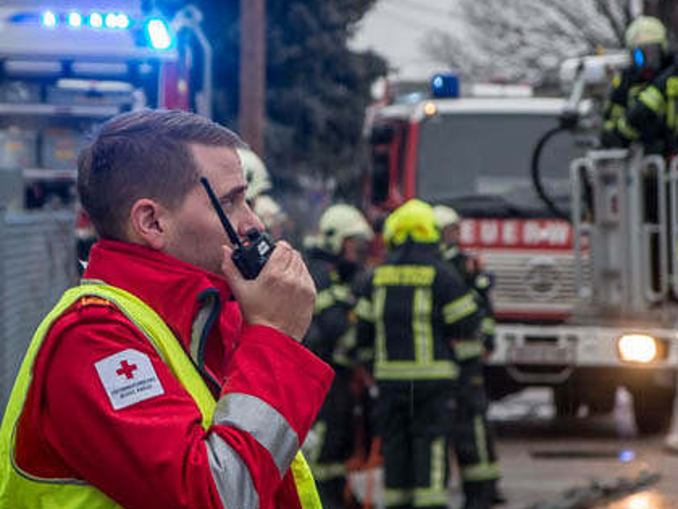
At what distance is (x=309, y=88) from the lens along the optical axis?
32359 mm

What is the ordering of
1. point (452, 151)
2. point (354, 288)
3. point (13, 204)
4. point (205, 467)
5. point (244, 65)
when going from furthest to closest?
point (244, 65), point (452, 151), point (354, 288), point (13, 204), point (205, 467)

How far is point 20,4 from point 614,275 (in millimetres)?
4885

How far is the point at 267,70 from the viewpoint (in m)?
32.0

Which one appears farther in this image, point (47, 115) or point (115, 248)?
point (47, 115)

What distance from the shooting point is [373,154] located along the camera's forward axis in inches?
536

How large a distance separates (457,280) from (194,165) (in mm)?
6267

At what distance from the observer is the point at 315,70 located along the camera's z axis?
32183 mm

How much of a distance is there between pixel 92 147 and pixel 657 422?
1100 centimetres

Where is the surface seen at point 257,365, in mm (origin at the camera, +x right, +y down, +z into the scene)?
(-122, 166, 2102)

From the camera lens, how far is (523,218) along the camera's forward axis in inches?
505

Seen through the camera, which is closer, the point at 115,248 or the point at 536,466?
the point at 115,248

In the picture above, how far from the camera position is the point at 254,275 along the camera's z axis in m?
2.17

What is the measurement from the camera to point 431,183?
13.1 metres

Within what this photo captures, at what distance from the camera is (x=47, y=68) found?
10024mm

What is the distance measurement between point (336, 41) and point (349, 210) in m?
23.4

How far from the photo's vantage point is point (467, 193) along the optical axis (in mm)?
13021

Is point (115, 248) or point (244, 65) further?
point (244, 65)

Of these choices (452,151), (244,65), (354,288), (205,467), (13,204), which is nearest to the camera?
(205,467)

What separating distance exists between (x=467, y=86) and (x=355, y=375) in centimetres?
515

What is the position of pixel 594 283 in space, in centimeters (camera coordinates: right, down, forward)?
(201, 23, 1112)

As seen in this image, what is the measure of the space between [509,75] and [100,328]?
3354cm

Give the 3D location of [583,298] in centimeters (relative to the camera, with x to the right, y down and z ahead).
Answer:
(195, 35, 1129)
